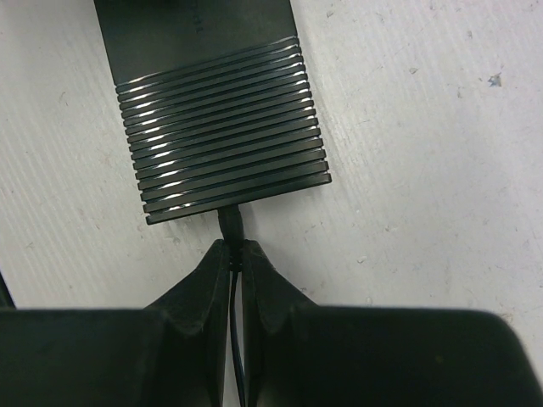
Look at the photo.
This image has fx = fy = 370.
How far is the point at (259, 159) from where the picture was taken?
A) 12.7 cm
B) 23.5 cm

A) 12.7 cm

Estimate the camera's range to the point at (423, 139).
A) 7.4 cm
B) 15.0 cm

B) 15.0 cm

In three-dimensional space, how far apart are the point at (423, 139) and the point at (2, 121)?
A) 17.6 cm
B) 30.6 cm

A) 17.6 cm

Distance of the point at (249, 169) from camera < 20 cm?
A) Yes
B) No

A) Yes

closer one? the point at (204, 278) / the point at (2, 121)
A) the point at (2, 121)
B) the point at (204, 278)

B) the point at (204, 278)

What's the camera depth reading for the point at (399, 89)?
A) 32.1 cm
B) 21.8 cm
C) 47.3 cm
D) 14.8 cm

D) 14.8 cm

